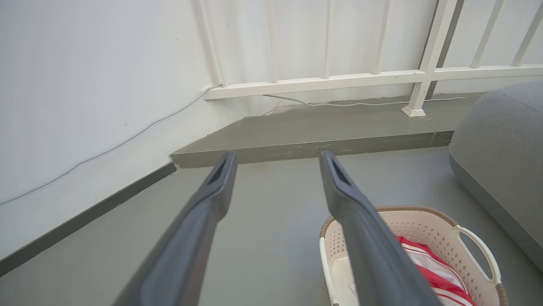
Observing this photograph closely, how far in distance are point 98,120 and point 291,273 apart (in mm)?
651

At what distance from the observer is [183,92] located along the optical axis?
2.326ft

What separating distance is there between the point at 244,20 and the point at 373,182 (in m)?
0.736

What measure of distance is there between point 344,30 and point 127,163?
0.969m

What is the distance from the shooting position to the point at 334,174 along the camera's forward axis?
0.094 metres

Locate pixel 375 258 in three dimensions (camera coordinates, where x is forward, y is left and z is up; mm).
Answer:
(62, -32, -34)

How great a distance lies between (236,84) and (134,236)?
59.9 centimetres

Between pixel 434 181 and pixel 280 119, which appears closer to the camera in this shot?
pixel 434 181

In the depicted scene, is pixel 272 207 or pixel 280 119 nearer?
pixel 272 207

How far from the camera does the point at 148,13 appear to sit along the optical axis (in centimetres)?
55.5

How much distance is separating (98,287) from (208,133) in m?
0.568

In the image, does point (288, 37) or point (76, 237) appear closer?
point (76, 237)

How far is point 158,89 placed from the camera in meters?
0.648

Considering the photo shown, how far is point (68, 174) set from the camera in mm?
560

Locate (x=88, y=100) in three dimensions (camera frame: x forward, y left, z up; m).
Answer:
(0.530, 0.479, 0.119)

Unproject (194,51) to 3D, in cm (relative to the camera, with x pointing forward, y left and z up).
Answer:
(68.2, 25.1, 31.3)

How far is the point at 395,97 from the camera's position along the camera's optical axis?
0.981m

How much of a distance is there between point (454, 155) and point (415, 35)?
0.600 meters

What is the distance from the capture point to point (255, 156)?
784 millimetres

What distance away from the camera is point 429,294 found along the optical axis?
0.051 m

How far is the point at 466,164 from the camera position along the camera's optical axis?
0.546 meters
